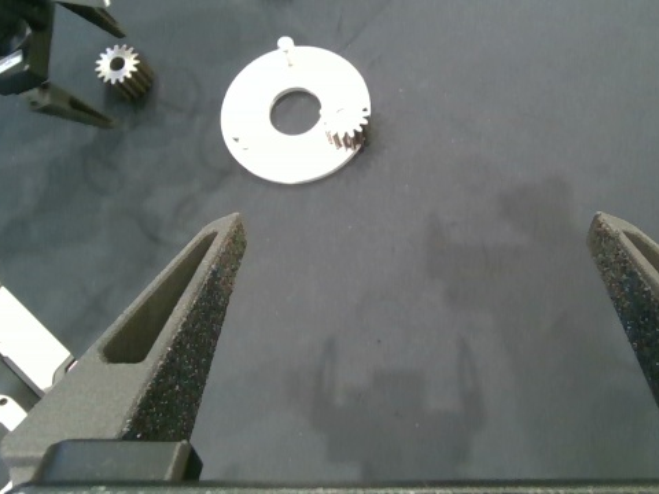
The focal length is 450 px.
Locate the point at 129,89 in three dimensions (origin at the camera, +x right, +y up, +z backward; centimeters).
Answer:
(-19.1, 15.1, -44.9)

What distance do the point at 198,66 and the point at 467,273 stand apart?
33.0 centimetres

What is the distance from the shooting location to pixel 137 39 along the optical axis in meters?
0.479

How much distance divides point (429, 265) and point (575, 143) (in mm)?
170

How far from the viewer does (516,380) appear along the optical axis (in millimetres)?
333

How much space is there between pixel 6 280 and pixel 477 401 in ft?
1.398

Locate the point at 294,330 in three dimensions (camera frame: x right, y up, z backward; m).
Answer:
(-0.028, -0.069, -0.374)

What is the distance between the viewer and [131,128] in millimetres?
452

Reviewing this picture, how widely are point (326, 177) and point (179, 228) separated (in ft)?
0.457

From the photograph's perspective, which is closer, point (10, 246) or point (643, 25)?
point (643, 25)

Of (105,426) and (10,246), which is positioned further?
(10,246)

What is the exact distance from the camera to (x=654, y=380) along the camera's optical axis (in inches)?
3.45

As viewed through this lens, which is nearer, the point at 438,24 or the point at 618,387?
the point at 618,387

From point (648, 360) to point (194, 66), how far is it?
0.467 metres

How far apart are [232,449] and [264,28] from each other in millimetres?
392

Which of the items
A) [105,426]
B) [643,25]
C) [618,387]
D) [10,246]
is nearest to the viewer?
[105,426]

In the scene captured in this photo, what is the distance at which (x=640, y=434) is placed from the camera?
1.011 ft

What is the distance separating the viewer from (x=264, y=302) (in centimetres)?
38.4

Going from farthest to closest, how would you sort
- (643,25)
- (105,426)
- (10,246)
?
(10,246)
(643,25)
(105,426)

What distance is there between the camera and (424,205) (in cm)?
38.0

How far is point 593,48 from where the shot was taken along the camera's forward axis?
389mm

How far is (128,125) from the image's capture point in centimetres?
45.3

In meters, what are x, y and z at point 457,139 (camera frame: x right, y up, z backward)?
(0.115, 0.097, -0.390)
